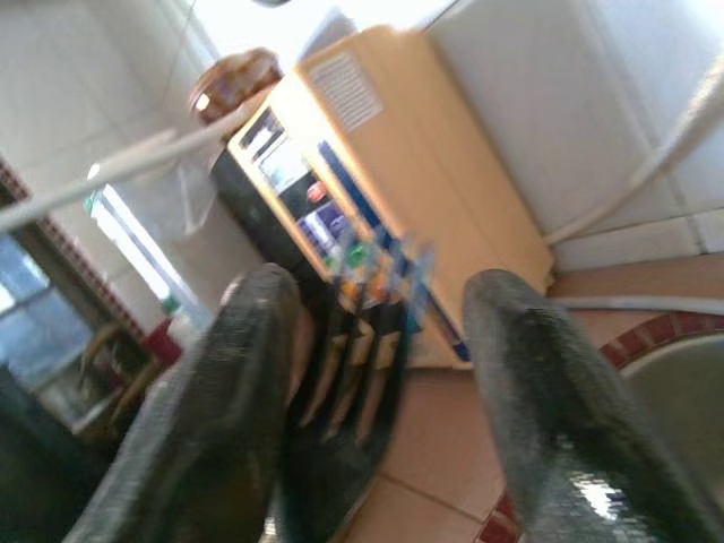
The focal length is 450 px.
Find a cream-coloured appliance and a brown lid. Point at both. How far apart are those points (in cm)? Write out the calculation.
Cream-coloured appliance: at (396, 191), depth ≈ 33.6 cm
Brown lid: at (232, 79), depth ≈ 46.2 cm
Difference in the image plane ≈ 20.8 cm
Depth difference = 46.2 − 33.6 = 12.6 cm
Distance = √(difference in the image plane² + depth difference²) = √(20.8² + 12.6²) = 24.3 cm
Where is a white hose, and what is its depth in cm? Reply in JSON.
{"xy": [653, 174], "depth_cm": 34.6}
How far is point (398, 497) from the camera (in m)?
0.329
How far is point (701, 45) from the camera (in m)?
0.286
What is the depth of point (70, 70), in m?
0.836
